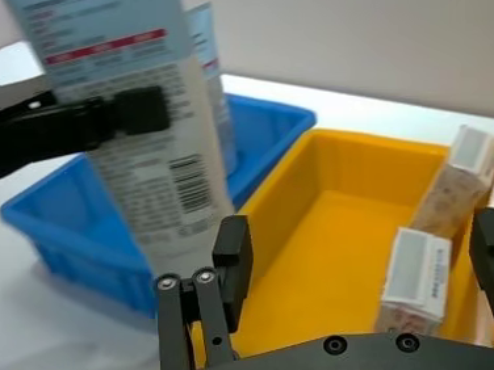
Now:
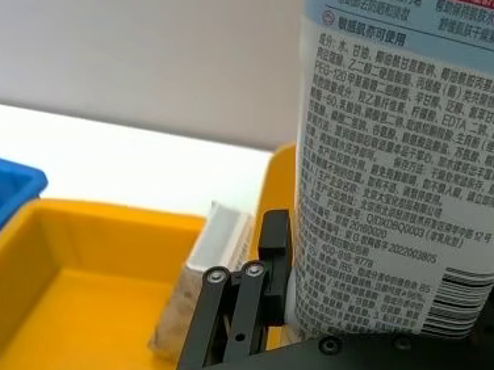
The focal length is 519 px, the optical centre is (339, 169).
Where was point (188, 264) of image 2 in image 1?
[448, 164]
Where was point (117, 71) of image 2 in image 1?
[356, 45]
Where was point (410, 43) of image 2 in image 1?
moved
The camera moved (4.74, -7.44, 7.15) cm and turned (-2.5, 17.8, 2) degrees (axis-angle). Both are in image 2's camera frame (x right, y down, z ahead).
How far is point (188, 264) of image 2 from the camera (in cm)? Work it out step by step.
In image 1: (448, 164)
Lens distortion: small
With the camera's turn undone = (448, 164) rotated by (2.5, -17.8, -2) degrees = (284, 140)
Parallax in y = 140 - 264 = -124 px
Pixels from centre = 140 - 169 = -29 px
Depth = (focal length · move down - pixels from centre · move ahead) / parallax = (519 · (-7.44) - (-29) · 7.15) / (-124) = (-3861.36 - (-207.35)) / (-124) = -3654.01 / (-124) = 29.5 cm
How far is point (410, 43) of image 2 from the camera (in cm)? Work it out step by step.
In image 1: it moved, so can't triangulate
Depth by eye ≈ 8.7 cm
